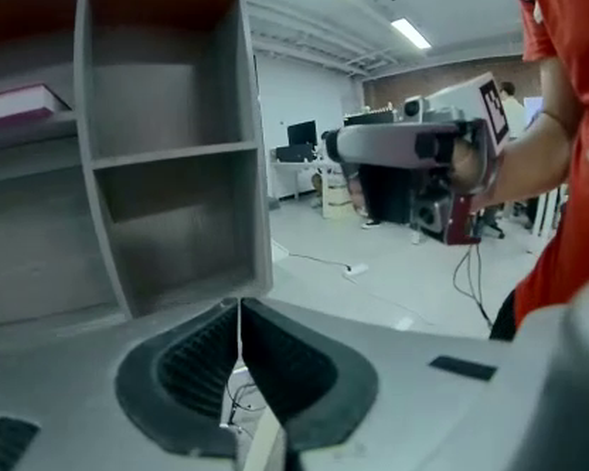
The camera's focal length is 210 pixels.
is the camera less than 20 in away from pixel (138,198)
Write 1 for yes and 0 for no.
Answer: 1
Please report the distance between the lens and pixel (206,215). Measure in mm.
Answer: ~416 mm
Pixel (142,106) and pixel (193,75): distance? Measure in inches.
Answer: ~4.9 in
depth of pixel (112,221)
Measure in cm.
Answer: ~28.6 cm
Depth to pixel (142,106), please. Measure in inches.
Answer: ~10.6 in
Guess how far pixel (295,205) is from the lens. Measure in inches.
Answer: ~130.3 in
